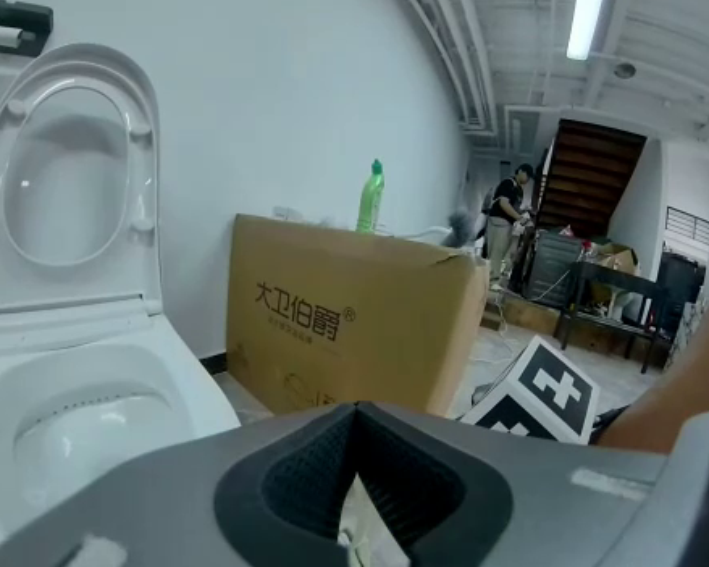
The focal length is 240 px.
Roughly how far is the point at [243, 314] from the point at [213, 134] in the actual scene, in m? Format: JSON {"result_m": 0.62}
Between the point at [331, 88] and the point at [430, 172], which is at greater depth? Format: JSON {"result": "point at [430, 172]"}
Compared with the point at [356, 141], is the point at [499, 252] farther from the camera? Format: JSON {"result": true}
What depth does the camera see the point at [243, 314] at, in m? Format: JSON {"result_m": 0.82}
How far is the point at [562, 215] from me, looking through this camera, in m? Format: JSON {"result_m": 3.45}
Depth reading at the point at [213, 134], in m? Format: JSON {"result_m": 0.67}
